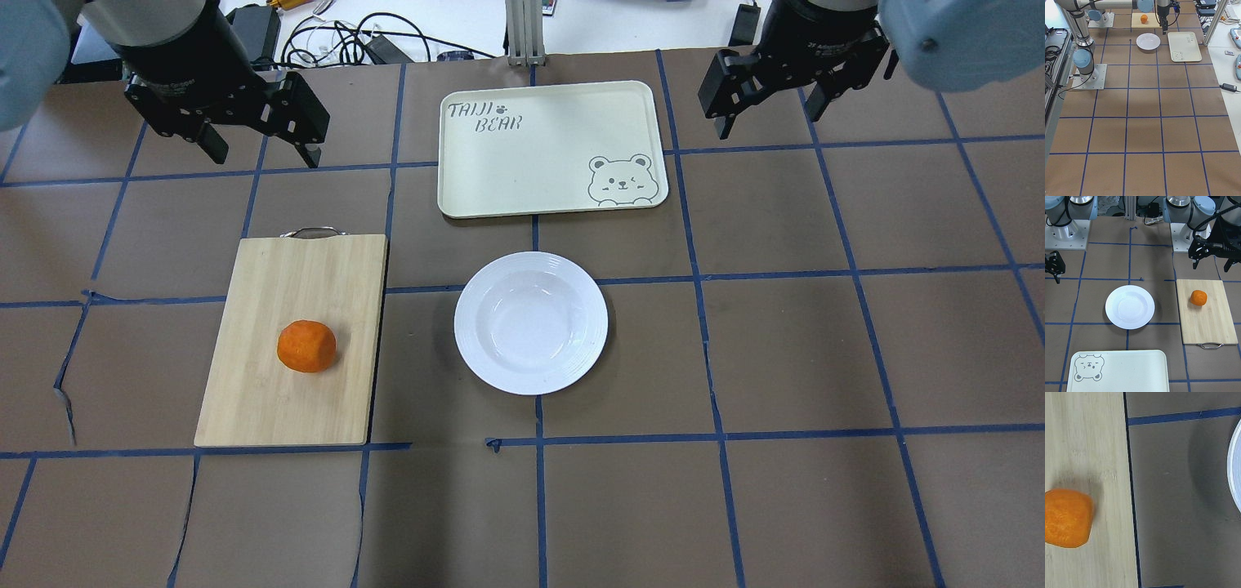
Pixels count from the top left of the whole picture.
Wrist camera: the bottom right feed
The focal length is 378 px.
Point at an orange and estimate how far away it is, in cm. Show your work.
Position in the image: (1064, 518)
Edges: (1058, 547), (1070, 489)
Span in pixels = √((1070 − 1058)² + (547 − 489)²) = 59 px
Physical span ≈ 7.3 cm
Depth = focal length × physical span ÷ span in pixels = 378 × 7.3 ÷ 59 = 46.8 cm
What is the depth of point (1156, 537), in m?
0.530
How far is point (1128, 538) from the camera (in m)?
0.527
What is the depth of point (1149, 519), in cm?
52.7
